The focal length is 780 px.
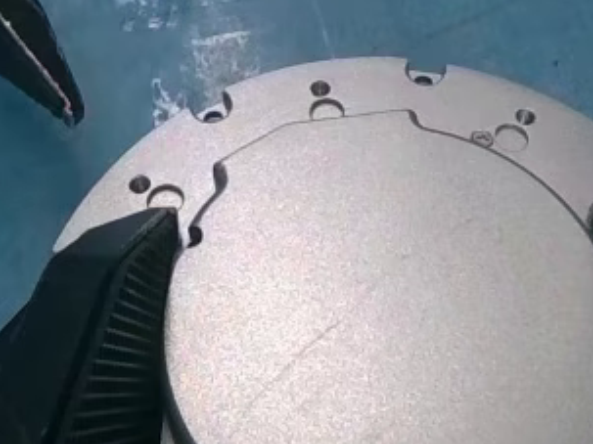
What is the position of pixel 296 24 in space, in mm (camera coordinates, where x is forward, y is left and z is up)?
(176, 0, 46)

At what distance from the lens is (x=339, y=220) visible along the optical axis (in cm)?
10.3

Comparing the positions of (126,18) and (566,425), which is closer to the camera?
(566,425)

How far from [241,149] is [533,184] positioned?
1.61 inches

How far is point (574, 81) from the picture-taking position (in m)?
0.16

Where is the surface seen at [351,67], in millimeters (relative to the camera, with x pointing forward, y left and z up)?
(124, -9, 25)

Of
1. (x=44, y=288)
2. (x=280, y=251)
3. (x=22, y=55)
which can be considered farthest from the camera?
(x=22, y=55)

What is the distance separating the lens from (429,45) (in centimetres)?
17.1

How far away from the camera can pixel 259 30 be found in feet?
0.58

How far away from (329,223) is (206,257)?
0.02 metres

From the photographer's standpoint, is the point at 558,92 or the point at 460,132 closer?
the point at 460,132

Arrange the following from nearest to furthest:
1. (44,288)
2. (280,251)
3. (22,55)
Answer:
(44,288), (280,251), (22,55)

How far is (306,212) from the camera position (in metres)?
0.10

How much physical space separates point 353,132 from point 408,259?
2.2 cm

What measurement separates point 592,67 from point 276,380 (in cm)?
11.3

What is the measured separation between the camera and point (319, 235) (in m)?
0.10

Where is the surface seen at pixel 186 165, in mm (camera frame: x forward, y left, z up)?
(113, 16, 8)

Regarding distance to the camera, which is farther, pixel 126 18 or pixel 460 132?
pixel 126 18

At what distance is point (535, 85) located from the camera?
0.539ft

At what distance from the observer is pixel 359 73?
0.403 feet

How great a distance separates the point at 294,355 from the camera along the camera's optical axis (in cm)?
9.2

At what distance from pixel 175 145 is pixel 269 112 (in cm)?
1.5
